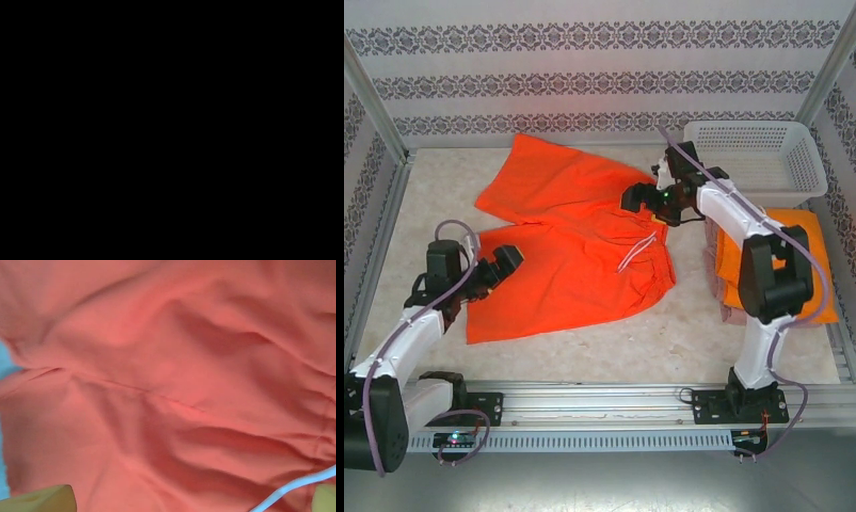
Left or right of the claw is the white drawstring at (283, 491)? Tell me briefly. -> Right, as far as I can tell.
Ignoring left-right and up-down, how far ahead of the fingers along the tool axis is the white drawstring at (283, 491)? Tell me briefly. -> About 6.4 cm, forward only.
